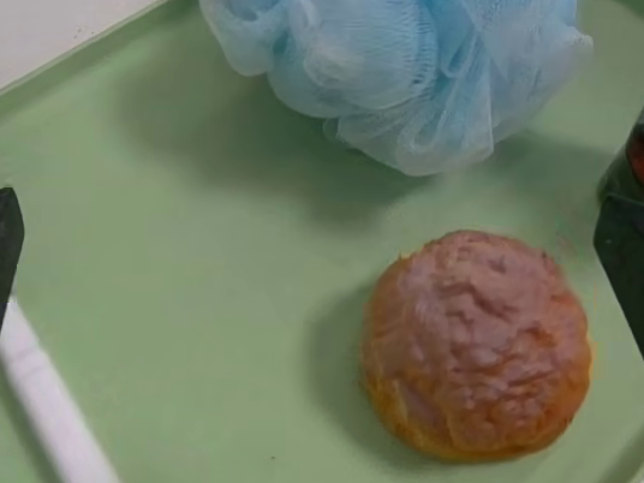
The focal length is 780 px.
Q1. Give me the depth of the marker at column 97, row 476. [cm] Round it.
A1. Around 23 cm.

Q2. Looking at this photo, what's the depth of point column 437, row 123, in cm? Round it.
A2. 26 cm from the camera.

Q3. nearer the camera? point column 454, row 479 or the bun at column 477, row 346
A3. The bun at column 477, row 346, it seems.

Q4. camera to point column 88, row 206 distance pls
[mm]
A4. Around 297 mm.

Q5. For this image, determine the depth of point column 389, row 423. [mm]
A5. Close to 257 mm.

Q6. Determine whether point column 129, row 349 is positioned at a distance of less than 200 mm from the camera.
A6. No

